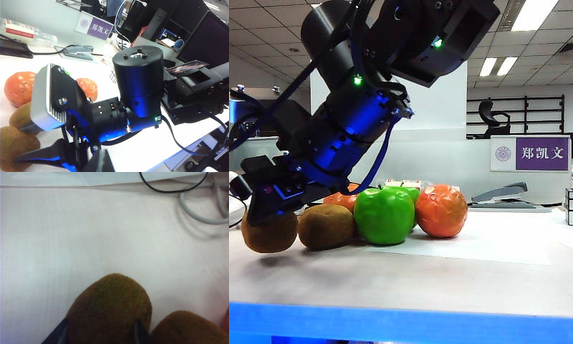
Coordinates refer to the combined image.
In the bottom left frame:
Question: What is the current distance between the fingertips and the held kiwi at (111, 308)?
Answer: 0.010 metres

